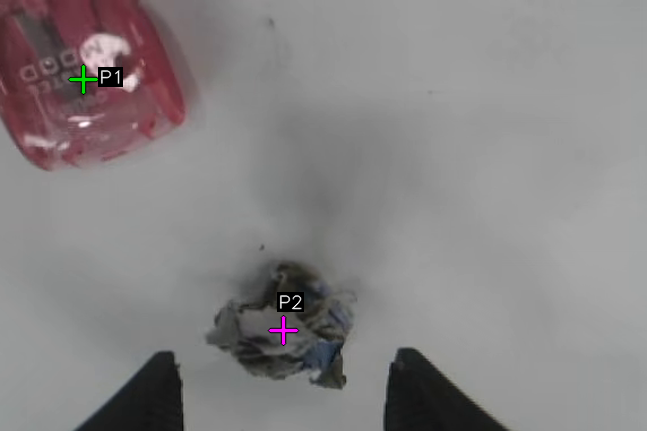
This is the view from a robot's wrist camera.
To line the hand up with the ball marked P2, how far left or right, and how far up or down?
right by 1 millimetre and up by 5 millimetres
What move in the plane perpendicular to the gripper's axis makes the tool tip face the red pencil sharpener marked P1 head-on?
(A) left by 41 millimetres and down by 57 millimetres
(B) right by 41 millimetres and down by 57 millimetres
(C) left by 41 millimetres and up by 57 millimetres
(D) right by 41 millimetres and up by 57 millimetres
C
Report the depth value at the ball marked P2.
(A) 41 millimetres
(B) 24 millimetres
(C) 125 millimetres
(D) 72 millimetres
C
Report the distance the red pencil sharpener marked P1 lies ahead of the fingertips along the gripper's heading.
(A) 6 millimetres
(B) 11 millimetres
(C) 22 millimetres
C
